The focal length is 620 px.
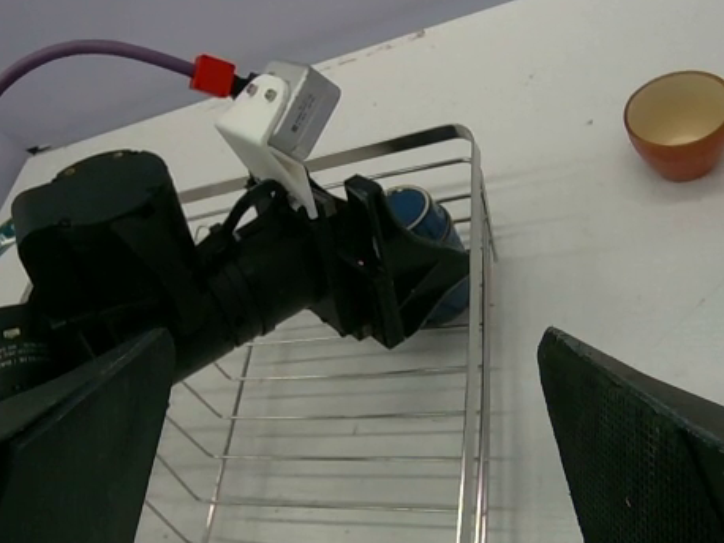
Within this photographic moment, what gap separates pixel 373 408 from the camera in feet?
1.463

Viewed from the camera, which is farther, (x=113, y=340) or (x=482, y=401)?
(x=482, y=401)

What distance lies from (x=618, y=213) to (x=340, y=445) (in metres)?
0.255

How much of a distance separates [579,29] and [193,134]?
45.4 cm

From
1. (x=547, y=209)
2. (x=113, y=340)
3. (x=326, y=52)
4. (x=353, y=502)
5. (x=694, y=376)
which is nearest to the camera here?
(x=113, y=340)

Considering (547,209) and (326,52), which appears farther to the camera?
(326,52)

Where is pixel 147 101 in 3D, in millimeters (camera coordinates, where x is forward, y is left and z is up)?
(850, 297, 236)

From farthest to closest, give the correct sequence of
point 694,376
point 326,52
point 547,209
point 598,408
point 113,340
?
point 326,52 > point 547,209 > point 694,376 > point 113,340 > point 598,408

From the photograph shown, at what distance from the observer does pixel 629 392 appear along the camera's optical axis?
10.0 centimetres

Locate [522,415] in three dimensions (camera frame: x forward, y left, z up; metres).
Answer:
(0.394, -0.101, -0.091)

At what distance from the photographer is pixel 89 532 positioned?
104 mm

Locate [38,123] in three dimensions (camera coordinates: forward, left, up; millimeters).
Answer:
(924, 490, 224)

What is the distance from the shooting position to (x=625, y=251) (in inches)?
16.51

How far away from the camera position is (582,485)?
12.0cm

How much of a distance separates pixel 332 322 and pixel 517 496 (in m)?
0.151

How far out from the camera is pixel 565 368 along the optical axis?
0.130m

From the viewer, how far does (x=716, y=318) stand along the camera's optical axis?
0.371 metres

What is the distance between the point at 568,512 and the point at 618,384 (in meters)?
0.286

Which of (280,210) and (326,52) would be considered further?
(326,52)

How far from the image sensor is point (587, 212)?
448 millimetres

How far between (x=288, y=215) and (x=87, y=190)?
0.104 m

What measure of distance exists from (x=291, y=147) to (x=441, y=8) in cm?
45.1

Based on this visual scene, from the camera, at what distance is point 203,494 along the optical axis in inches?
18.68
